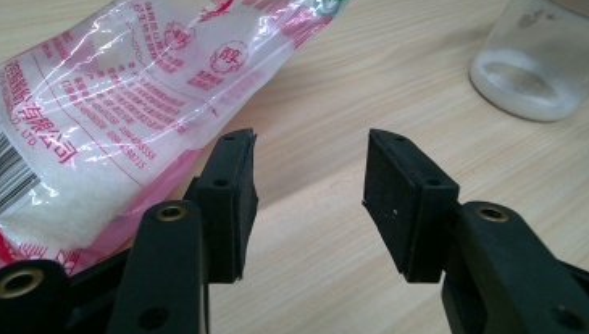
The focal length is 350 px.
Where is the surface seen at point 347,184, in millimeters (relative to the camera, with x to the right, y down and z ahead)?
(30, 10, 198)

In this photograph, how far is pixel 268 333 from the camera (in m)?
0.145

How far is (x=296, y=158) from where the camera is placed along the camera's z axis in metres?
0.205

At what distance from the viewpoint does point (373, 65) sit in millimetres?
273

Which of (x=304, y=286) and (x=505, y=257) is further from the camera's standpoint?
(x=304, y=286)

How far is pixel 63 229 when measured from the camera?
0.133 meters

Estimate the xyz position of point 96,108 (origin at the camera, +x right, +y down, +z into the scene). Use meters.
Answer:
(-0.086, -0.025, 0.149)

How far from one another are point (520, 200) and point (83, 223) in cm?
22.7

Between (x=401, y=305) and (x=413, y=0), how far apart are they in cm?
31.1

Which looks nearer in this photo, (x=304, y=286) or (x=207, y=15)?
(x=304, y=286)

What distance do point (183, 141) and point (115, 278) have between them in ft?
0.288

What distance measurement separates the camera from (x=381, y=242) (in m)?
0.178

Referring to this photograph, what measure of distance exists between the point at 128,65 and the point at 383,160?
136mm

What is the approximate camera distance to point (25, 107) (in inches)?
5.54

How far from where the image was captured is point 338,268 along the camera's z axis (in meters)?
0.167

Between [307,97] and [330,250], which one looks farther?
[307,97]

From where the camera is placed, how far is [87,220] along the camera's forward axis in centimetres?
13.7

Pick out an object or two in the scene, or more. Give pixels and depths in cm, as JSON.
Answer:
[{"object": "bag", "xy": [99, 116], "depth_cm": 14.6}]
